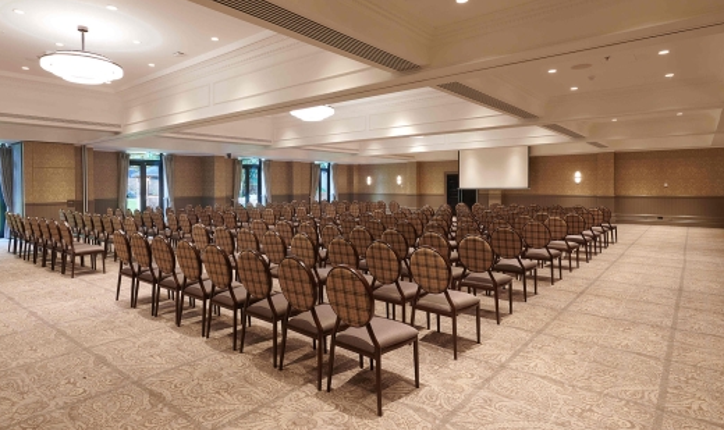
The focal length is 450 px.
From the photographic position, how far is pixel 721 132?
1182 centimetres

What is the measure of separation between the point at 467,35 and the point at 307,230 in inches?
147

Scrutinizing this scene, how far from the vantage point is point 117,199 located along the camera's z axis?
15859 millimetres

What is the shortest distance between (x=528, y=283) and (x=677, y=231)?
10779 millimetres

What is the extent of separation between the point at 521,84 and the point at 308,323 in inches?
263

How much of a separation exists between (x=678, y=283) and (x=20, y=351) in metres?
8.47

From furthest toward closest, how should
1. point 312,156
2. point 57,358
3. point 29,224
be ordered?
point 312,156 → point 29,224 → point 57,358

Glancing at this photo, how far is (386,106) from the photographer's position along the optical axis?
445 inches

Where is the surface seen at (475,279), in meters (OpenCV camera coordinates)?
(1.31, 0.74, 5.20)

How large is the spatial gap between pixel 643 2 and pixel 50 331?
21.5 ft

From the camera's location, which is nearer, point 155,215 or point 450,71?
point 450,71

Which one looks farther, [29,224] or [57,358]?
[29,224]

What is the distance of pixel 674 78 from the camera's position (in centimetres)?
794

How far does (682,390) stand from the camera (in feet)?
10.8

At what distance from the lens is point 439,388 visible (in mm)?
3294

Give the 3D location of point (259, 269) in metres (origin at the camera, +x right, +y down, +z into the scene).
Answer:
(-0.85, 0.45, 3.70)

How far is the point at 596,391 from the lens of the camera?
10.8ft

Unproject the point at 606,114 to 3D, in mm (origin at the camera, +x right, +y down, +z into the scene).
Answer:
(4827, -1979, 9038)

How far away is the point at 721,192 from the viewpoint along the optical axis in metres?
15.9

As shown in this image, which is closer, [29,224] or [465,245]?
[465,245]

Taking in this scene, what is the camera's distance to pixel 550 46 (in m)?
4.62

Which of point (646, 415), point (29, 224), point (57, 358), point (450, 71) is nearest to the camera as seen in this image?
point (646, 415)

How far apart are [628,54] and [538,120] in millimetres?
3096
